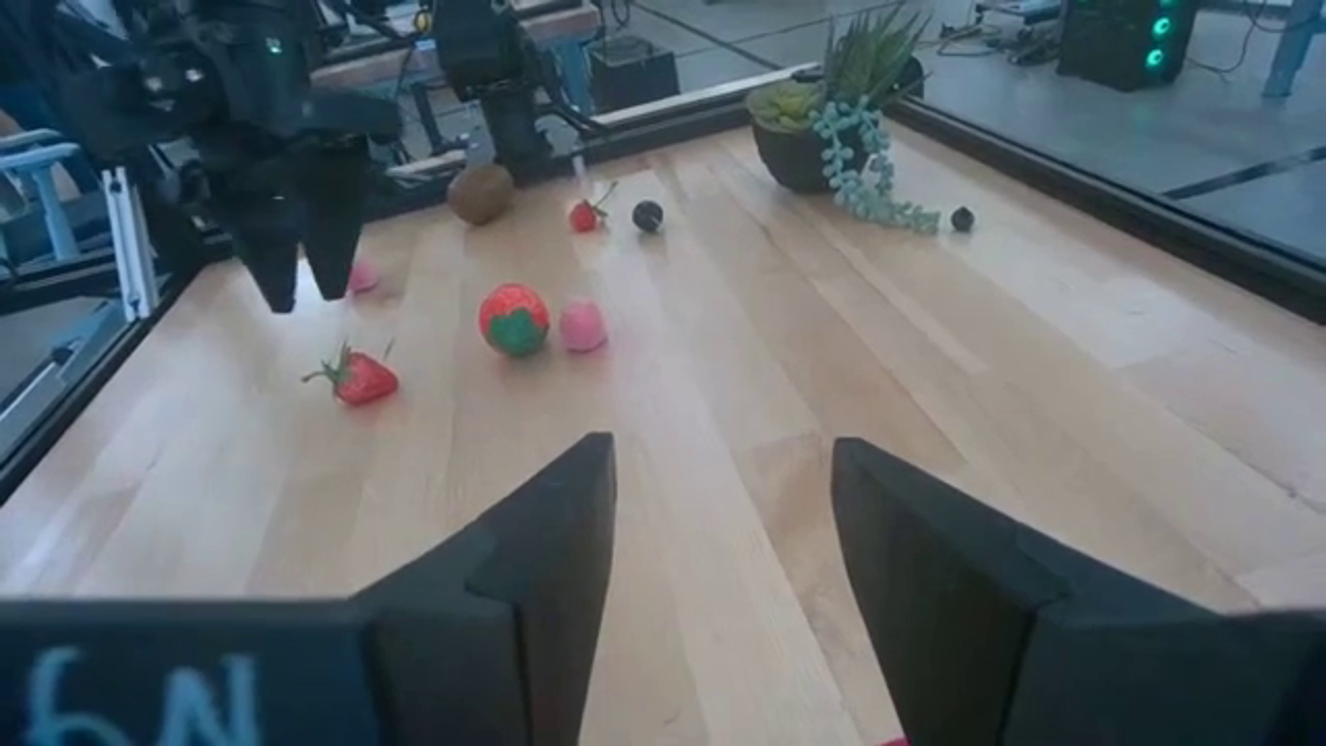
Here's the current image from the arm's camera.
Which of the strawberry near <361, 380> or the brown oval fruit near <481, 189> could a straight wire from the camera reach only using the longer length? the brown oval fruit
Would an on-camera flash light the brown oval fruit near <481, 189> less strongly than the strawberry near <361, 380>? yes
